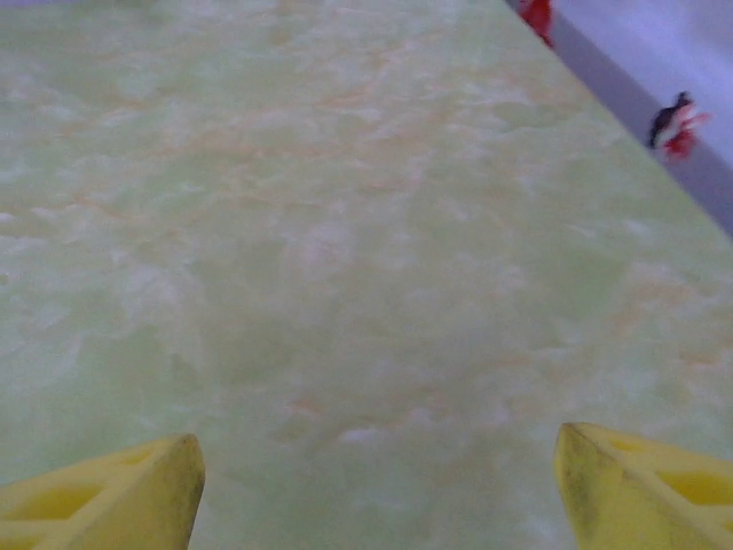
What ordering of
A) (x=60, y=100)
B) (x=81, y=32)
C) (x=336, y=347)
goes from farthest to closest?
(x=81, y=32) > (x=60, y=100) > (x=336, y=347)

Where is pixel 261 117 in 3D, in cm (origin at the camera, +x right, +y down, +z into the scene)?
(-6.4, -9.4, 26.4)

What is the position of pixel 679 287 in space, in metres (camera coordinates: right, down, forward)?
(0.147, 0.005, 0.209)

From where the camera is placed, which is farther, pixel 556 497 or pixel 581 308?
pixel 581 308

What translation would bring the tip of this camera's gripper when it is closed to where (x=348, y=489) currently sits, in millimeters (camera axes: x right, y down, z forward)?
(-9, 37, 60)

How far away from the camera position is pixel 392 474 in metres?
0.157

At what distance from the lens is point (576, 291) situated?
0.205 m

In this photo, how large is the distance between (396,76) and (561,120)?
0.110 metres

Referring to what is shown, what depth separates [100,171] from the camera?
233 millimetres

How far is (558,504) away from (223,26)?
1.160ft

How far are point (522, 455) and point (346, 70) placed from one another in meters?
0.253

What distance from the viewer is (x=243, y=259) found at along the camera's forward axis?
20.6 centimetres

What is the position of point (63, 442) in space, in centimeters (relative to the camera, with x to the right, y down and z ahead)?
(-10.9, 5.9, 15.7)

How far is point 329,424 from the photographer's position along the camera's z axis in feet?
0.543

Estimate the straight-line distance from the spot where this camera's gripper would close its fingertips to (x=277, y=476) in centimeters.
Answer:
7.8

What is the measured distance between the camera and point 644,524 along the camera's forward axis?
65 millimetres

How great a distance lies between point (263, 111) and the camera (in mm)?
267

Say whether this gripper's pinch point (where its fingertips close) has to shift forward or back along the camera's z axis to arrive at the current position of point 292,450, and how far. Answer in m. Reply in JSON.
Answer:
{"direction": "forward", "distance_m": 0.067}

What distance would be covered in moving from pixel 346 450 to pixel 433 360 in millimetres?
50

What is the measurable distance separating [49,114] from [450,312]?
0.837 feet

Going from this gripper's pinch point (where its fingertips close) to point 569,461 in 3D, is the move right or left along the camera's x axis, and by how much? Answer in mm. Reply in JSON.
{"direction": "right", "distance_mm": 38}

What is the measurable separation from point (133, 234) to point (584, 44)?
0.361 metres

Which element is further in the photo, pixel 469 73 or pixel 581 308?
pixel 469 73

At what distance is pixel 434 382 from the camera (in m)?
0.177

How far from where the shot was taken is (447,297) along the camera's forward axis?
0.654 ft

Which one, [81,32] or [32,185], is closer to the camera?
[32,185]

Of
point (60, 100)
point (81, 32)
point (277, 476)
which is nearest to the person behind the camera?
point (277, 476)
